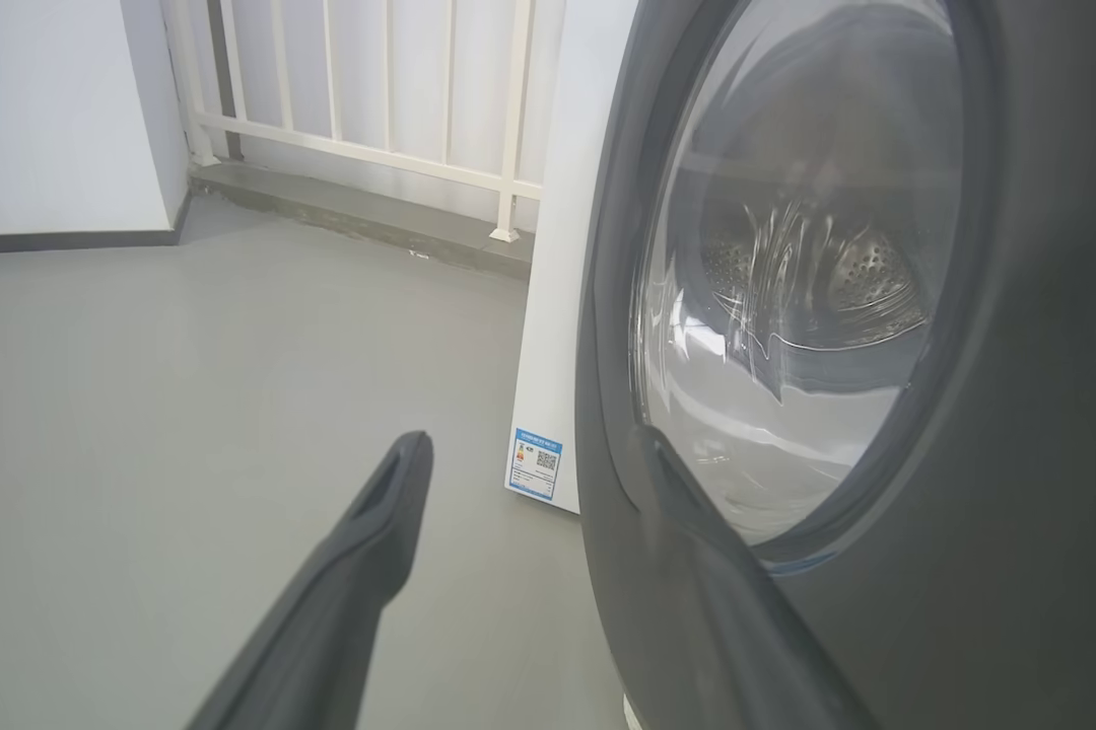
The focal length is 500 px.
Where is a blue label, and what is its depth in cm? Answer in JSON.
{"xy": [535, 463], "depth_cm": 65.6}
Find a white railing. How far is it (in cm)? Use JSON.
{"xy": [388, 100], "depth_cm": 129.5}
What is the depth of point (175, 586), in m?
0.540
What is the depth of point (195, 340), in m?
0.930
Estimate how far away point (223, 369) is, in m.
0.867
